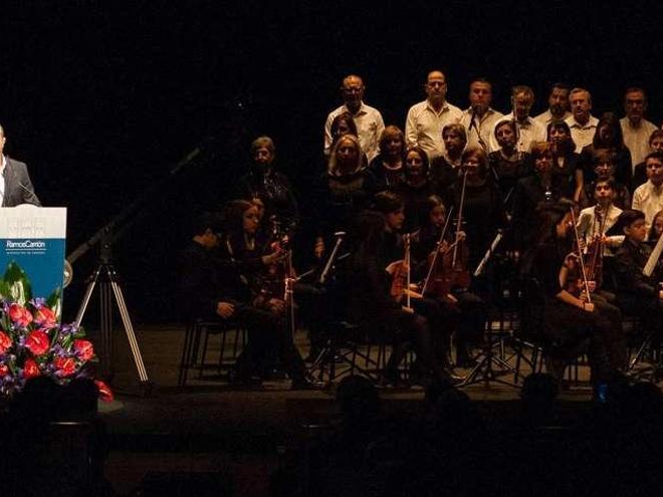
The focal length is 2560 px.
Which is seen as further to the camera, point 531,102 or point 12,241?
point 531,102

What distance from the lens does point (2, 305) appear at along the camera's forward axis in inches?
566

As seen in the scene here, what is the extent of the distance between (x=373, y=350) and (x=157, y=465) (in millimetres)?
7674

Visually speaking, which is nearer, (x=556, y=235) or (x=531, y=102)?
(x=556, y=235)

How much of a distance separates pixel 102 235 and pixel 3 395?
5.56 feet

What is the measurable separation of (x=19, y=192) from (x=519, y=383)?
3.70 metres

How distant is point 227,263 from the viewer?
16925 mm

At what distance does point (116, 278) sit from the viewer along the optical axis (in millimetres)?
15743

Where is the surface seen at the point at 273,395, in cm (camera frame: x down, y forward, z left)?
(92, 1604, 36)

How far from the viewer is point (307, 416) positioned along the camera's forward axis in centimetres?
965

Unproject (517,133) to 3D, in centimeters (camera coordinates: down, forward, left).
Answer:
(-91, 2020, -147)

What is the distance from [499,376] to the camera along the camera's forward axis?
57.5 ft

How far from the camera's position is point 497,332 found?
56.8 feet

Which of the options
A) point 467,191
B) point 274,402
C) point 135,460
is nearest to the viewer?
point 135,460

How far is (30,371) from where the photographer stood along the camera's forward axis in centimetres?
1431

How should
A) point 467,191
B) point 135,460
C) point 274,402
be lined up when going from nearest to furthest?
point 135,460, point 274,402, point 467,191

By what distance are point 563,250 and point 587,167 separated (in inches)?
129

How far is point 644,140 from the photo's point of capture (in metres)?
21.2

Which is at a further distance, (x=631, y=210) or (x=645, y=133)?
(x=645, y=133)

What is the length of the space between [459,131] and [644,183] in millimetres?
1630

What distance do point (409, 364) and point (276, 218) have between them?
55.7 inches

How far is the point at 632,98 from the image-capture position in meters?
20.9

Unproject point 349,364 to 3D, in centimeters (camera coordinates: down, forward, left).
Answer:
(86, 1876, -13)
